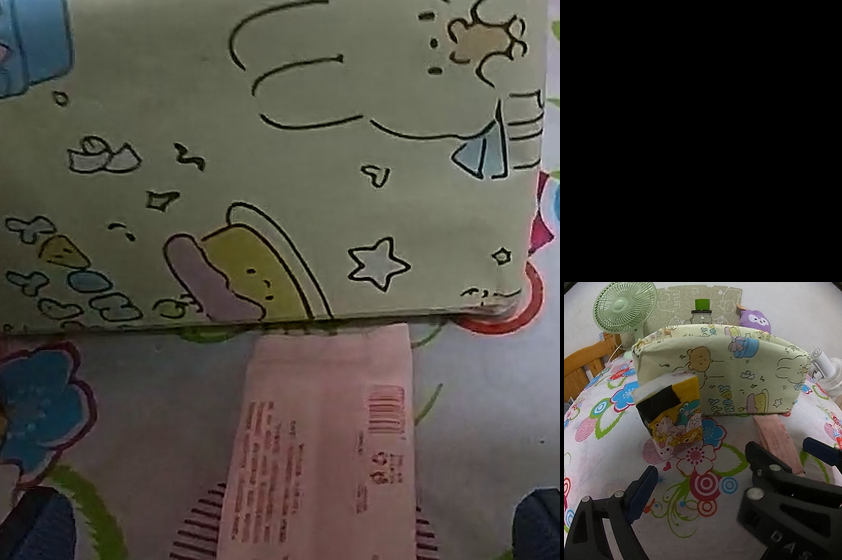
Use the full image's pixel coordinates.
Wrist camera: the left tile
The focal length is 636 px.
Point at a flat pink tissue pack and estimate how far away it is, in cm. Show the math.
Pixel: (324, 528)
Edges: (222, 522), (415, 530)
Size in the image = √((415 − 222)² + (530 − 522)²) = 193 px
Physical size ≈ 3.8 cm
Depth = focal length × physical size ÷ size in the image = 636 × 3.8 ÷ 193 = 12.5 cm
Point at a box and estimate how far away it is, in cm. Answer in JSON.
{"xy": [196, 116], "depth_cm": 11.3}
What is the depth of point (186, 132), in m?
0.116
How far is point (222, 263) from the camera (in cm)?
14.2
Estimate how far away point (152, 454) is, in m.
0.146
